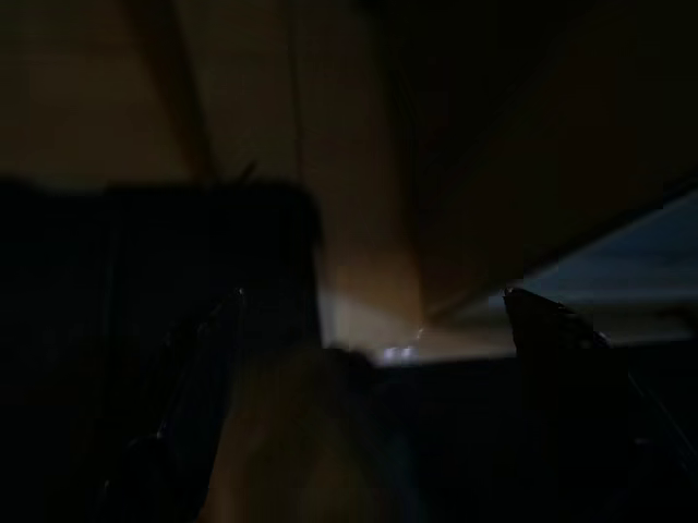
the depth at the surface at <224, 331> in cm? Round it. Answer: It's roughly 10 cm from the lens.
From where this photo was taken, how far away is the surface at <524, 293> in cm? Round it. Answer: 11 cm.
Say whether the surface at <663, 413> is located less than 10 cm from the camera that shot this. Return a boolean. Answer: true
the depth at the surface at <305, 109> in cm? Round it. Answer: Around 62 cm.
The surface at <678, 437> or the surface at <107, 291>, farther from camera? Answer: The surface at <107, 291> is deeper.
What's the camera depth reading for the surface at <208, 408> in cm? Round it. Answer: Around 8 cm.
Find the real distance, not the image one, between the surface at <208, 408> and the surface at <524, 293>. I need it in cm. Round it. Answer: That's roughly 7 cm.
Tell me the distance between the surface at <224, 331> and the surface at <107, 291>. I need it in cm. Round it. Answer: Around 38 cm.
